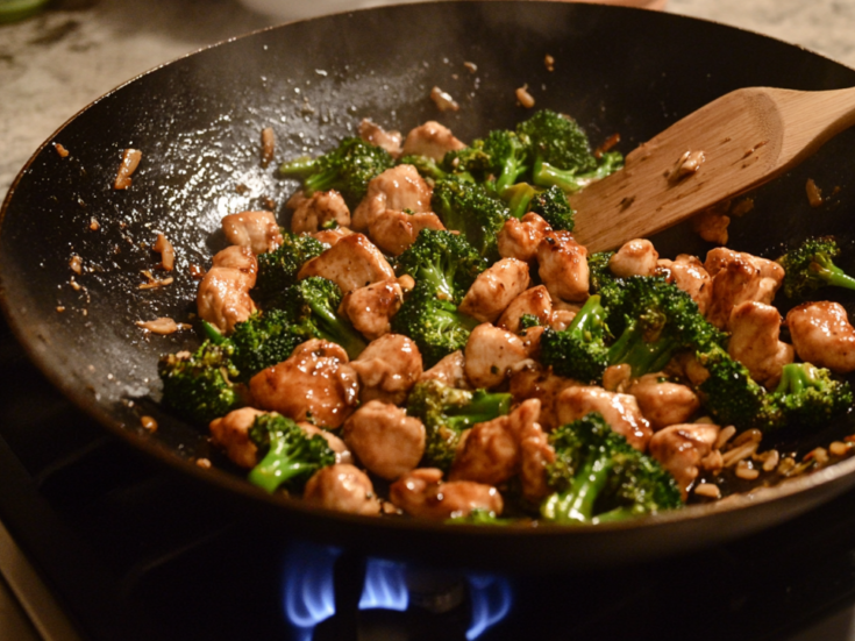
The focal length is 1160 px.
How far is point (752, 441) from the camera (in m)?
0.387
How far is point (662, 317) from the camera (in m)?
0.411
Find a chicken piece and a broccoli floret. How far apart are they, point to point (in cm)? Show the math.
Chicken piece: pixel (442, 496), depth ≈ 34.8 cm
Broccoli floret: pixel (603, 476), depth ≈ 35.0 cm
Gap in the image plane ≈ 4.9 cm
Depth gap = 35.0 - 34.8 = 0.2 cm
Total distance = sqrt(gap in the image plane^2 + depth gap^2) = sqrt(4.9^2 + 0.2^2) = 4.9 cm
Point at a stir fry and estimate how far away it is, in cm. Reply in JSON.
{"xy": [499, 337], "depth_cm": 40.7}
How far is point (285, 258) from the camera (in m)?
0.450
